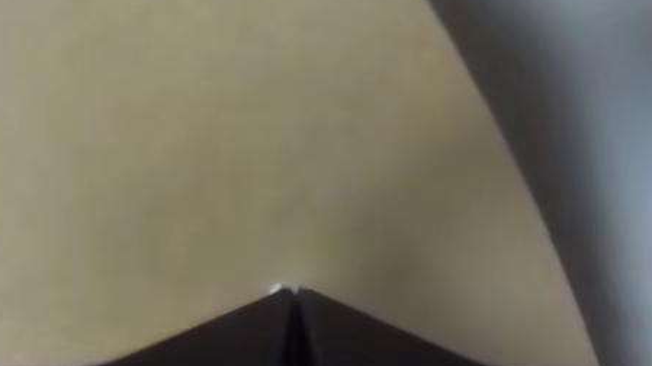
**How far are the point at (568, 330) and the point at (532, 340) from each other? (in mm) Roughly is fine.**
40mm.

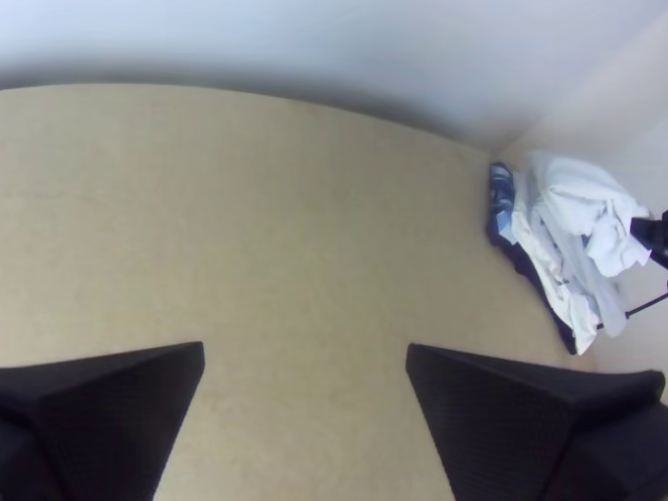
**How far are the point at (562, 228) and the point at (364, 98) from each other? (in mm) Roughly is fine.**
456mm.

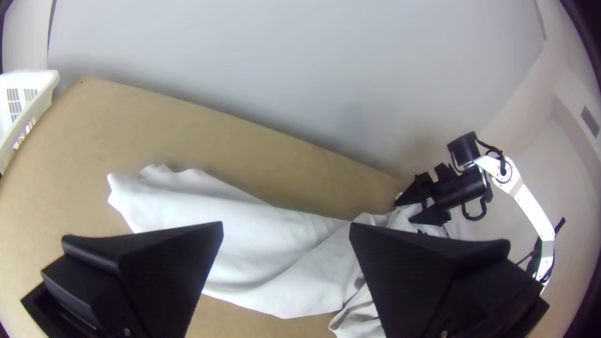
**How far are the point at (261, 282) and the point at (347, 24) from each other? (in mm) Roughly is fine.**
576mm.

